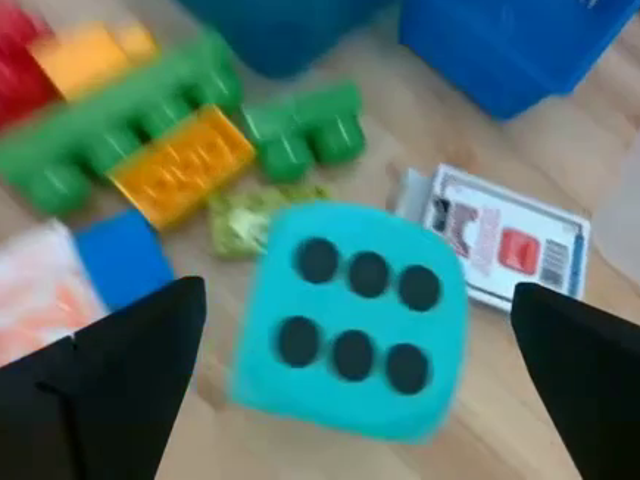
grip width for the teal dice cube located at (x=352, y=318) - 0.079 metres
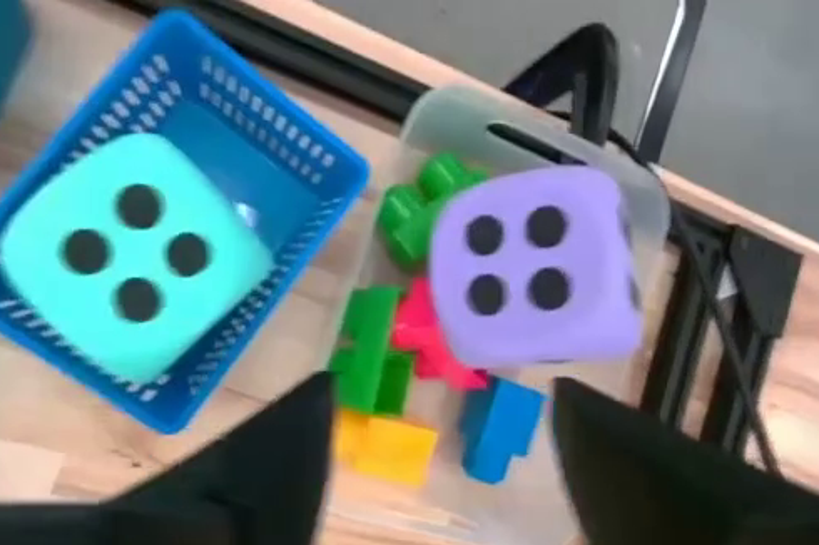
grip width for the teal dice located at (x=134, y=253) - 0.079 metres
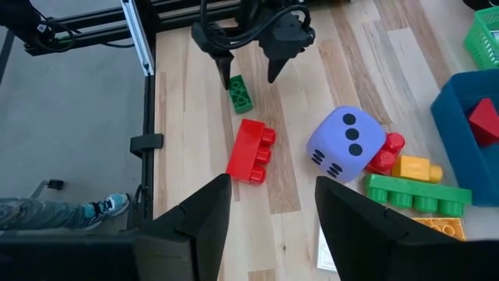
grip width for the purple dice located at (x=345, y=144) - 0.077 metres
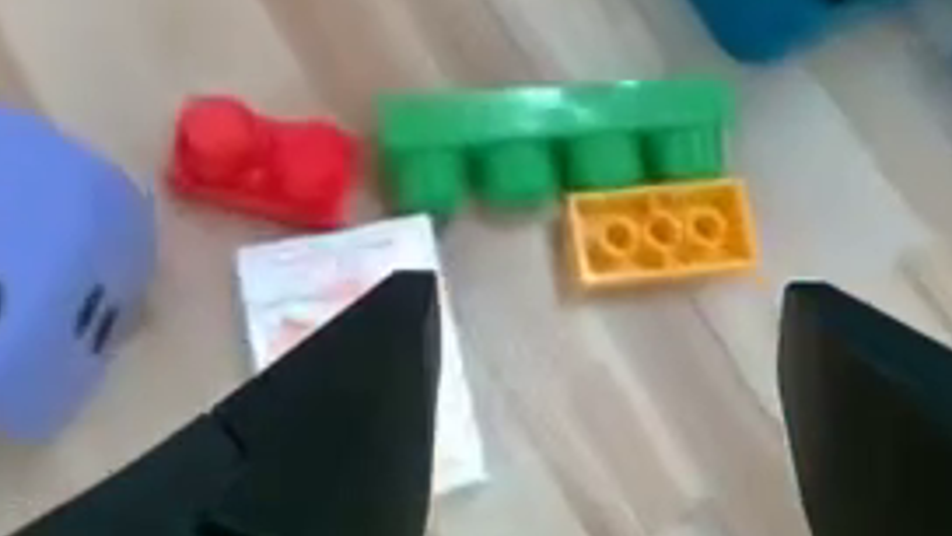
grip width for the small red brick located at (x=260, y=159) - 0.036 metres
